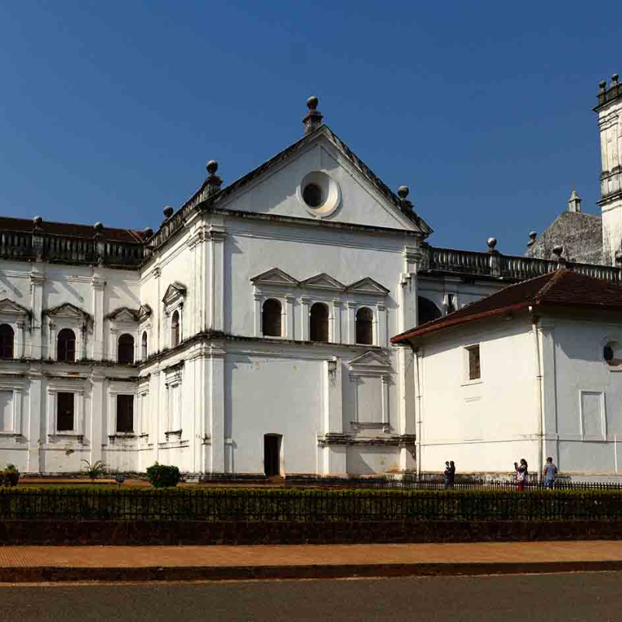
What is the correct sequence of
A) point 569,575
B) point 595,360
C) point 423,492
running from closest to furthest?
point 569,575
point 423,492
point 595,360

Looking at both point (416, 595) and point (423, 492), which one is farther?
point (423, 492)

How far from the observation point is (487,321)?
33344 millimetres

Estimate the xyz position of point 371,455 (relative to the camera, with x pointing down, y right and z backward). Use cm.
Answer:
(586, 245, -3975)

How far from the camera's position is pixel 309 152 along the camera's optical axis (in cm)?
4119

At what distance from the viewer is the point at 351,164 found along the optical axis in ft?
137

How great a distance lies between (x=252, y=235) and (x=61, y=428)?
43.3 ft

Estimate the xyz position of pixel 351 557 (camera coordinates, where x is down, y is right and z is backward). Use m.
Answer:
(4.26, 0.69, -16.88)

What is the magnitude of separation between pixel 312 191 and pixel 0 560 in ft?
92.9

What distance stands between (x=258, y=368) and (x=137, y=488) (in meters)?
19.5

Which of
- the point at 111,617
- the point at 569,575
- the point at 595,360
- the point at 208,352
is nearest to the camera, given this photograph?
the point at 111,617

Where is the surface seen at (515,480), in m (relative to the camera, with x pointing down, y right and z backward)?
(5.30, 6.39, -30.67)

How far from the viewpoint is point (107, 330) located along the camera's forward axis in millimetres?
46438

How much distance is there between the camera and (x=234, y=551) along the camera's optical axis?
17.5m

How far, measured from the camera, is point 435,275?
151ft

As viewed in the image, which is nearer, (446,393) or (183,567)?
(183,567)

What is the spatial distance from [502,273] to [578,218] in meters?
21.8

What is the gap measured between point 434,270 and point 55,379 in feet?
59.8

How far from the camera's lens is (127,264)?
47.3 metres

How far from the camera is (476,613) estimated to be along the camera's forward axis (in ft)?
40.0

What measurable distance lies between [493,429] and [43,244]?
2344 cm

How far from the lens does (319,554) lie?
17.2 meters
